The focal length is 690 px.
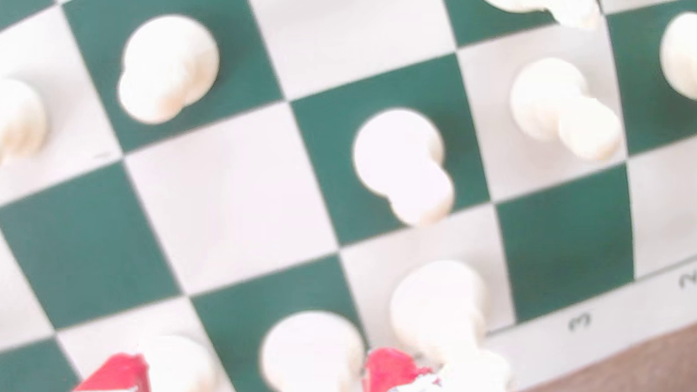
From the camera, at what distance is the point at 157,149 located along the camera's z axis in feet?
0.445

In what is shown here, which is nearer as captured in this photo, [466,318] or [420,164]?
[420,164]

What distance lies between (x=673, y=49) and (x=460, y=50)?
0.052 meters

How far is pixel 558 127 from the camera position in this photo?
0.134 meters

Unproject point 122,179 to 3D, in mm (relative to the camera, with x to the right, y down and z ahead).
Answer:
(-47, -4, 137)

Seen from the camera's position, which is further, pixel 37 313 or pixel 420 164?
pixel 37 313

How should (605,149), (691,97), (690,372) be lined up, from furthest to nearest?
1. (690,372)
2. (691,97)
3. (605,149)

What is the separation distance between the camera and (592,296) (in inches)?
6.53

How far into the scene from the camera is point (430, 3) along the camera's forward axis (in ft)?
0.425

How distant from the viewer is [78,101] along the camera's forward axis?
129mm

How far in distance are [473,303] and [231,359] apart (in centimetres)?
5.9

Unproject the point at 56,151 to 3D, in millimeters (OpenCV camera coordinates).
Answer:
(-61, -10, 133)

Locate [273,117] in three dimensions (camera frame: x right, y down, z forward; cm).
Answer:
(-1.5, -1.6, 13.6)

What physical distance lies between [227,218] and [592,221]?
0.283 ft

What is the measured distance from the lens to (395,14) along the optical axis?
13.0 centimetres

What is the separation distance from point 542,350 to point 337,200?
0.236 ft

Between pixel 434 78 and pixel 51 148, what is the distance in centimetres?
8.1

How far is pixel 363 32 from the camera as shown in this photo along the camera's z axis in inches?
5.15

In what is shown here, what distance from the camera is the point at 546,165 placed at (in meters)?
0.149

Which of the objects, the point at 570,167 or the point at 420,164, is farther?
the point at 570,167

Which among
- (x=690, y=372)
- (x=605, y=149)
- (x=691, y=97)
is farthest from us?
(x=690, y=372)

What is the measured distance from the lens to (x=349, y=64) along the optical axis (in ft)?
0.438

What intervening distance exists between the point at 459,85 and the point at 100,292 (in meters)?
0.092
